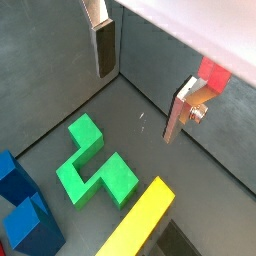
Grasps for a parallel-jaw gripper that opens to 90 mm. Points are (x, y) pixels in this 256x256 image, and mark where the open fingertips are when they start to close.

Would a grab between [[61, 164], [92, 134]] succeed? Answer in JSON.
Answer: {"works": false, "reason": "finger_hits_object"}

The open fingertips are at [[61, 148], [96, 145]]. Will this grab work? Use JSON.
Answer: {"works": false, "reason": "finger_hits_object"}

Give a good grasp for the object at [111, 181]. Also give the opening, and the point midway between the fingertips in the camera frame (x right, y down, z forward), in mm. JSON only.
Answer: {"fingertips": [[68, 134], [90, 161]], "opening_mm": 73, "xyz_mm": [-96, 28, 328]}

